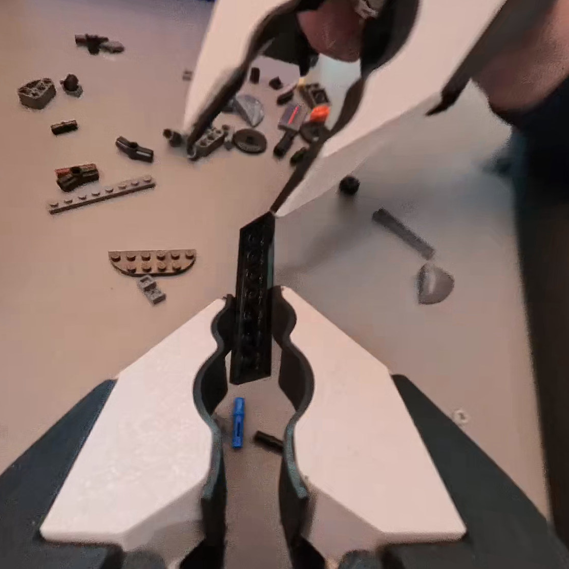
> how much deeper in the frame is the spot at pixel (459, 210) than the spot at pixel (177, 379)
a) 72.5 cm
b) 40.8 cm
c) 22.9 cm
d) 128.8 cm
c)
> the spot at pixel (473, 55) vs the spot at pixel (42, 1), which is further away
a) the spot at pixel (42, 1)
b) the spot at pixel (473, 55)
a)
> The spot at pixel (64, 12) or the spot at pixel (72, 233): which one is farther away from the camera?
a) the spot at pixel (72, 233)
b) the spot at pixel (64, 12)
b)
